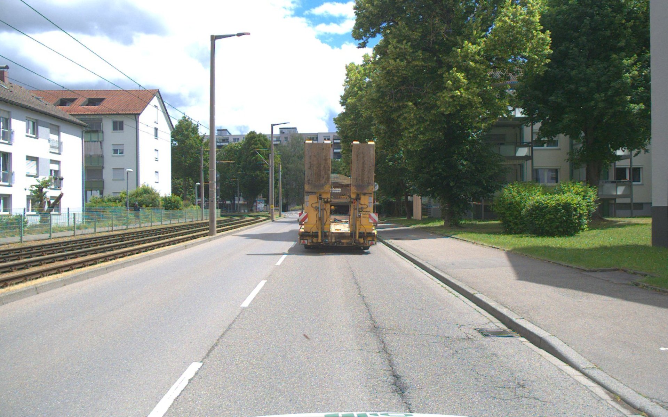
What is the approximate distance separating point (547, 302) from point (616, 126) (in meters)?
24.7

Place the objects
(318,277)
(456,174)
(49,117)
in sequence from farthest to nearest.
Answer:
(49,117) > (456,174) > (318,277)

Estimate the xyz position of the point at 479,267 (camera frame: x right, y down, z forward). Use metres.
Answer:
(3.19, 1.37, 12.82)

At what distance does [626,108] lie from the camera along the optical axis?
2754 centimetres

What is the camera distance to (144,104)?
69104 mm

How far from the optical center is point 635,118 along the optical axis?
91.7 feet

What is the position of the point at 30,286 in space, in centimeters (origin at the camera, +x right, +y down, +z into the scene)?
(-581, 145, 1055)

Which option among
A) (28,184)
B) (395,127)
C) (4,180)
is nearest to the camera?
(395,127)

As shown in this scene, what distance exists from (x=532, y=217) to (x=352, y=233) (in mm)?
8893

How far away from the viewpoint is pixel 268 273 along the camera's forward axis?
504 inches

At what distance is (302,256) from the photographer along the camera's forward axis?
17.3m

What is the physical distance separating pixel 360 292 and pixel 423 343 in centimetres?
375

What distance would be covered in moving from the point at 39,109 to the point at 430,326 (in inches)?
1722

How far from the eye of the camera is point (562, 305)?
8.08 meters

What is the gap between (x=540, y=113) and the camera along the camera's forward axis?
30.3 metres

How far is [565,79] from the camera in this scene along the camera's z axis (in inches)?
1158

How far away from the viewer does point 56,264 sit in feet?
52.2

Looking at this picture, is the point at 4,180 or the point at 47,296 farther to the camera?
the point at 4,180

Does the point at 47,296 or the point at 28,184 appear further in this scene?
the point at 28,184

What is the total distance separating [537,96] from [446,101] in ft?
25.0

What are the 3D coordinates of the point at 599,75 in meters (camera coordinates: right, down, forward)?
(13.08, -6.23, 28.20)

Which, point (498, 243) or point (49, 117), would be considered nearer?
point (498, 243)

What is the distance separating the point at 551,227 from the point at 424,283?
42.0ft
